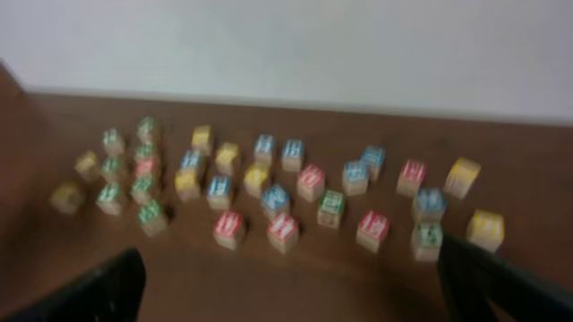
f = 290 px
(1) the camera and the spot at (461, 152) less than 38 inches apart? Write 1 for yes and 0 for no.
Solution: 1
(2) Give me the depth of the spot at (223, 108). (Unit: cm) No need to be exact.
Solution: 66 centimetres
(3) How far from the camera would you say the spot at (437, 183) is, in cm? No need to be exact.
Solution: 44 centimetres
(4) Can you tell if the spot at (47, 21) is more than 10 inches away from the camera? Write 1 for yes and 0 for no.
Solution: 1
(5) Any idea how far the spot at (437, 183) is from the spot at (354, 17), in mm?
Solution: 299 millimetres
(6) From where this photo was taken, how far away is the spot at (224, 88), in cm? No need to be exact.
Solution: 66 centimetres
